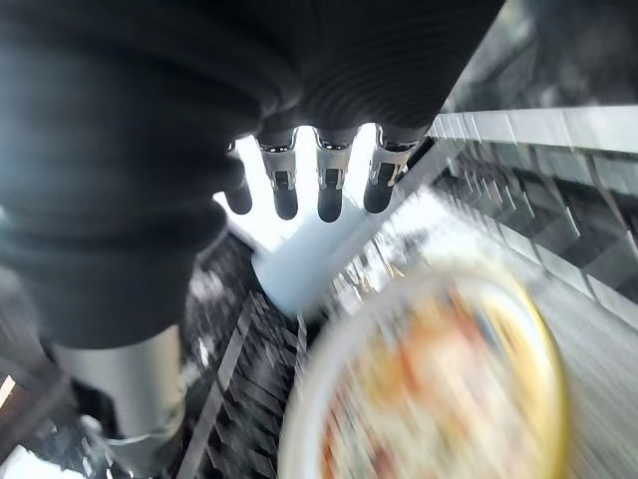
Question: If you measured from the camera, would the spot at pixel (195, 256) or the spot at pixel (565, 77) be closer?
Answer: spot at pixel (195, 256)

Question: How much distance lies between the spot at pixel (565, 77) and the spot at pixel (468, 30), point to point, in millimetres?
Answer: 208

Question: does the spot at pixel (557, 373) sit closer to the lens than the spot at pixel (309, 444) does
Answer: yes

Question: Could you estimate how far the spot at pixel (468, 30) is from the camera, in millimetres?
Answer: 62

